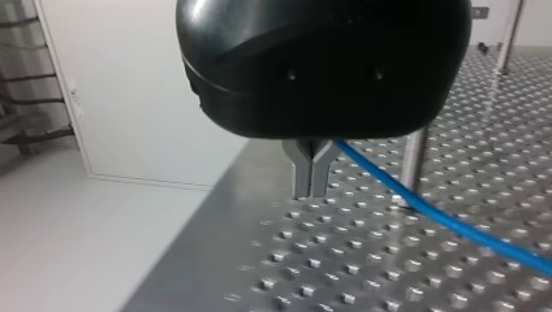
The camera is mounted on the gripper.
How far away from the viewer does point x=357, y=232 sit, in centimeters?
23.2 centimeters

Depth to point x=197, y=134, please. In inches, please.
55.1 inches

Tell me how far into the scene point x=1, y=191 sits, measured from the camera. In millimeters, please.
1550 millimeters

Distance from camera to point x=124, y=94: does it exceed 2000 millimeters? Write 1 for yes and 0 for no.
0

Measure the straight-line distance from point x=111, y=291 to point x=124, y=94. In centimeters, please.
68.0 centimeters

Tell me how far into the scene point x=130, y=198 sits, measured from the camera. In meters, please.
1.483 meters

